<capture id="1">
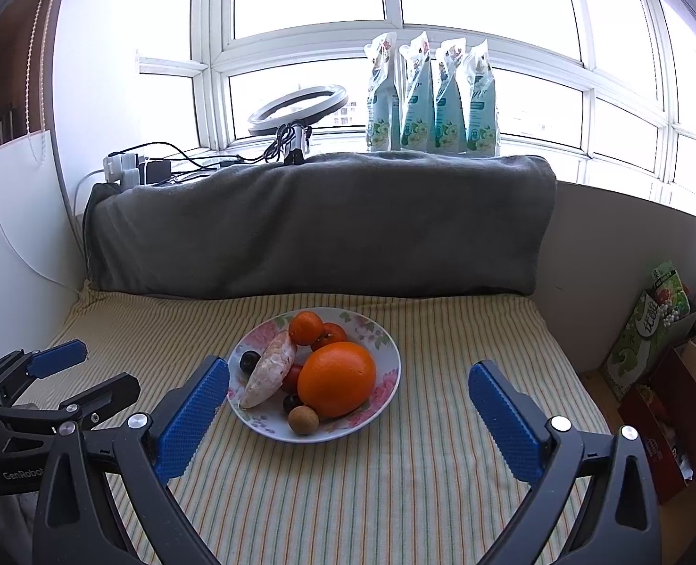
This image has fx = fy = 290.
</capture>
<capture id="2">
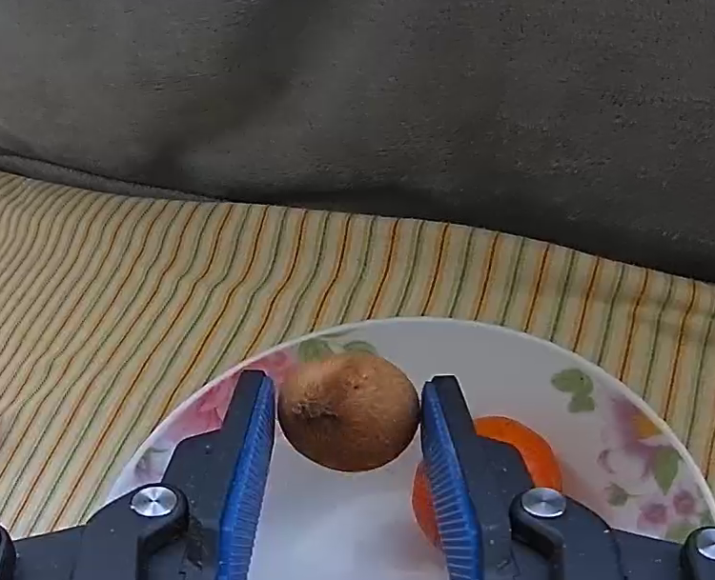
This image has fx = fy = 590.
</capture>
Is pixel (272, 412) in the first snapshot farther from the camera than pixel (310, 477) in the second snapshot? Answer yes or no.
Yes
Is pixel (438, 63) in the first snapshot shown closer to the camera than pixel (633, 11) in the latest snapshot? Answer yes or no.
No
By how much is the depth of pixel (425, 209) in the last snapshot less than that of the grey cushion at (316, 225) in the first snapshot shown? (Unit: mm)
130 mm
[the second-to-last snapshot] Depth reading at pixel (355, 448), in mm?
224 mm
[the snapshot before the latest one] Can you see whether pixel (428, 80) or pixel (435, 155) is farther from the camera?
Pixel (428, 80)
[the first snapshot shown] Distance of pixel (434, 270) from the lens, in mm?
376 mm
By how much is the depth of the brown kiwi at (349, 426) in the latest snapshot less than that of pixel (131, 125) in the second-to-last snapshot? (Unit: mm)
396 mm
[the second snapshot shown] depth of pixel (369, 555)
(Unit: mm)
166 mm
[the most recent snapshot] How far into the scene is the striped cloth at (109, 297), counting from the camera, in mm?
250 mm
